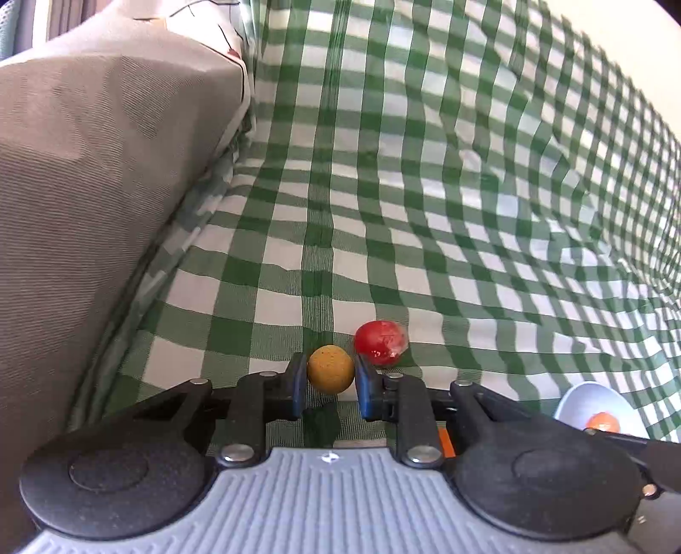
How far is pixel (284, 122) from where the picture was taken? approx. 391 millimeters
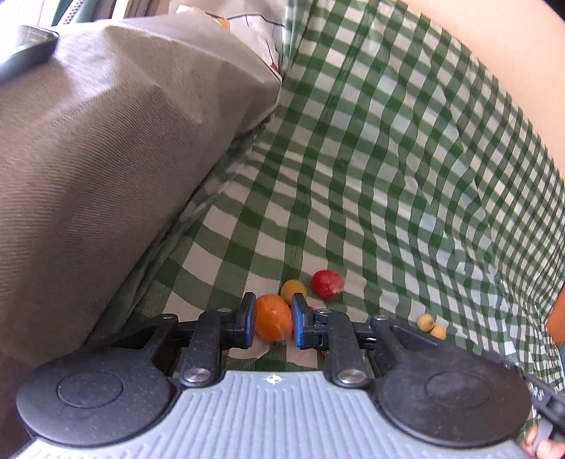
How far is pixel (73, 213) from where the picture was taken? approx. 88 millimeters
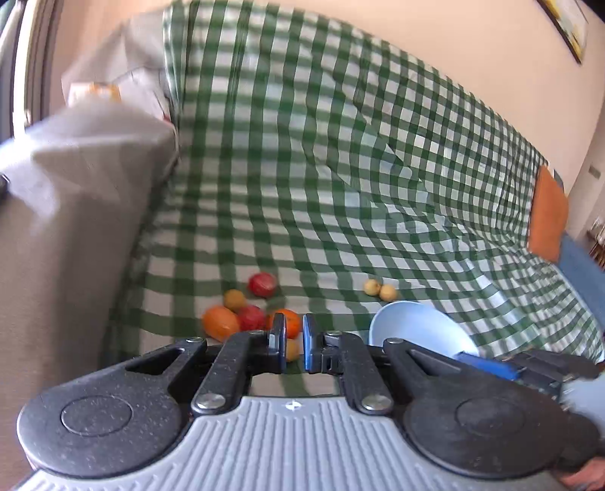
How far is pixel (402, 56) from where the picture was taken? approx. 571 millimeters
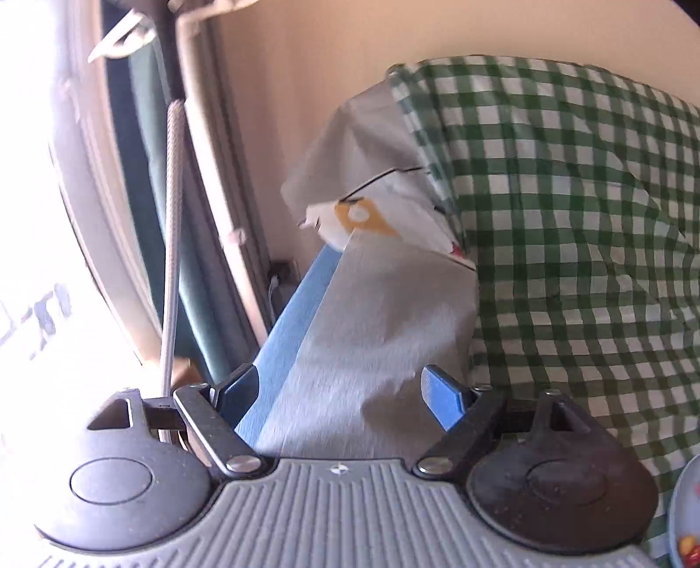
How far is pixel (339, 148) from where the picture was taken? approx. 513 millimeters
